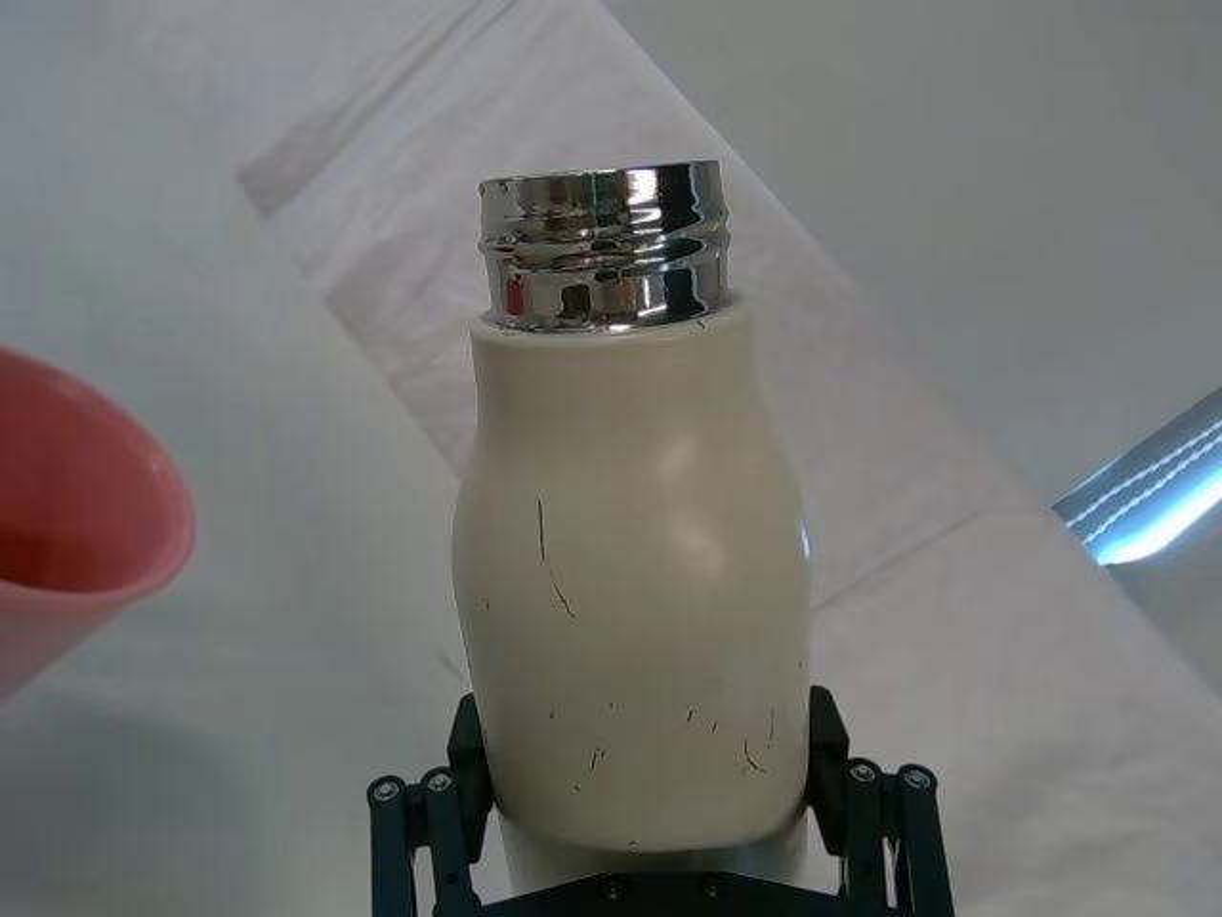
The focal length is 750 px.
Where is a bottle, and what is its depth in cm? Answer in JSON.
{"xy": [634, 554], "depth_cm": 12.3}
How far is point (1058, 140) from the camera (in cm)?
68.5
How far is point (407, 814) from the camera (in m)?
0.148
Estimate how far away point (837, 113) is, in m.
0.728
